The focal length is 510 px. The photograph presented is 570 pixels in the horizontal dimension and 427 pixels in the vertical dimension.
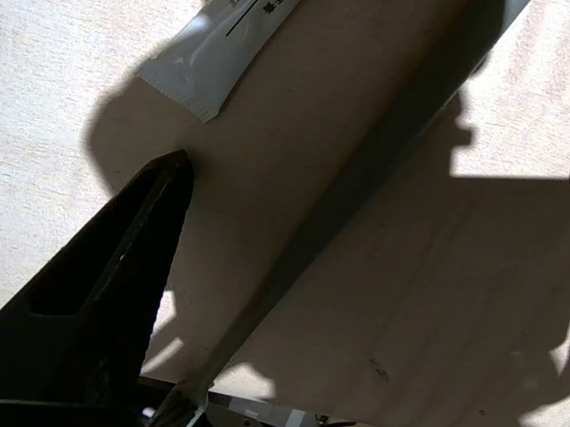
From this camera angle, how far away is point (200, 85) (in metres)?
0.111

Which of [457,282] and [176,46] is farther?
[457,282]

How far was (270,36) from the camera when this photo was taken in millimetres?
107

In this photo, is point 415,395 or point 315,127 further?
point 415,395

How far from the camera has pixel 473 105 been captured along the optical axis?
0.358 feet

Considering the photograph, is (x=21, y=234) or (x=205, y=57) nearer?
(x=205, y=57)

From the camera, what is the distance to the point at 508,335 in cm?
13.6

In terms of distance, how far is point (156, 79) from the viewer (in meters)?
0.112

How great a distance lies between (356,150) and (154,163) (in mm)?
45

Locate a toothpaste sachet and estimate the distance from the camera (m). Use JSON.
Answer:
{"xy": [249, 8], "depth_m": 0.103}

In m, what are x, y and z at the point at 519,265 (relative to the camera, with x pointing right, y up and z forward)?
(0.061, -0.013, 0.126)

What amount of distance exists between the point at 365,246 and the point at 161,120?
5.7 cm

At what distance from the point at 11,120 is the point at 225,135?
0.048m

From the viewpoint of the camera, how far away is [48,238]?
5.39 inches

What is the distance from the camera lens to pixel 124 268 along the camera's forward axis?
0.281 feet

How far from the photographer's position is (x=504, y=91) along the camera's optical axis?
0.351 feet

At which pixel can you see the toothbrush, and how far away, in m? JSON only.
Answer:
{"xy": [382, 142], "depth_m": 0.114}

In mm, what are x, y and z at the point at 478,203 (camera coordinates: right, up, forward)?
(47, 2, 120)

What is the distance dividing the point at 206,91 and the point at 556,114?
7.8cm
